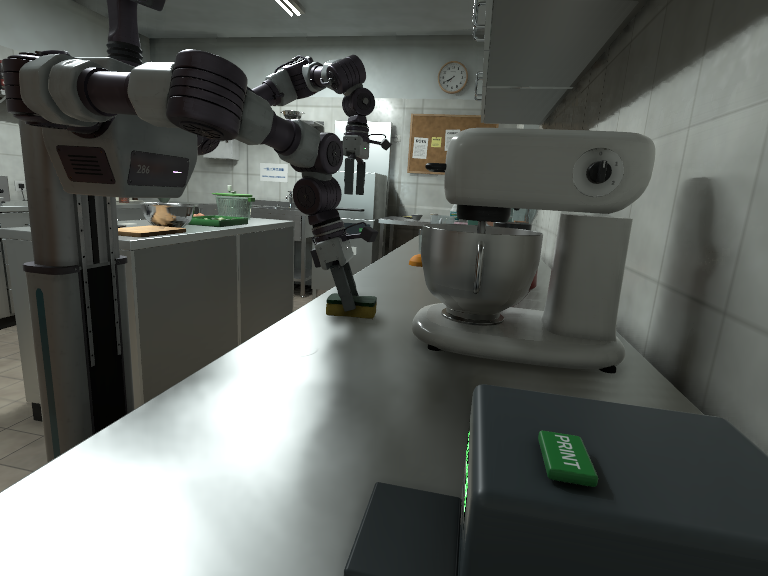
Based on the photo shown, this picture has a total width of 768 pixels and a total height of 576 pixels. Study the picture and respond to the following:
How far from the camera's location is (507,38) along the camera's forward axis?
1.172 m

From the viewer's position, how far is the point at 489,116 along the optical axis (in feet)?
7.499

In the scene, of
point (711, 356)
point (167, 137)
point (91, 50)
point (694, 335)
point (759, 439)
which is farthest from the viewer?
point (91, 50)

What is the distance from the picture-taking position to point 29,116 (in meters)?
0.706

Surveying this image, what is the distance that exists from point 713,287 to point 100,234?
1.217 meters

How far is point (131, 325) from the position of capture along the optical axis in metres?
1.782

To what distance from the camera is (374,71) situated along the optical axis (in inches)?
178.10

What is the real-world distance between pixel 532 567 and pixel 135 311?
190.0 cm

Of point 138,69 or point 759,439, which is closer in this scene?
point 759,439

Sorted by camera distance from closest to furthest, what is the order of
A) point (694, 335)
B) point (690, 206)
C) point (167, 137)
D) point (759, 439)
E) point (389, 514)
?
point (389, 514) < point (759, 439) < point (694, 335) < point (690, 206) < point (167, 137)

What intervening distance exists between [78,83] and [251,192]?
463.2 cm

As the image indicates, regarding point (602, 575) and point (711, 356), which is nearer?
point (602, 575)

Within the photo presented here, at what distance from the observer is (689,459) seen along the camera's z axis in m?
0.251

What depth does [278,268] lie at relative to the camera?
9.989 ft

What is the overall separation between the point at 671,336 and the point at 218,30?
5.287 metres

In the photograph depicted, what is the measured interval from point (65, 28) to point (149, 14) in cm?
74.5

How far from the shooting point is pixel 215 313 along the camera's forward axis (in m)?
2.335

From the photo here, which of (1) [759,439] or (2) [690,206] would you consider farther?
(2) [690,206]

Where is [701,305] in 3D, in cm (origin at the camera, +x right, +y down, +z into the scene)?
(43.3, 2.4, 58.9)

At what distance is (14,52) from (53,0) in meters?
0.679

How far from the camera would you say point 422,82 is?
14.592ft

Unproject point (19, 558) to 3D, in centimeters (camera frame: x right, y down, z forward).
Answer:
(-23.2, 17.2, 27.5)

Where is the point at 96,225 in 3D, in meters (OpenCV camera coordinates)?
(-0.681, -0.148, 1.023)
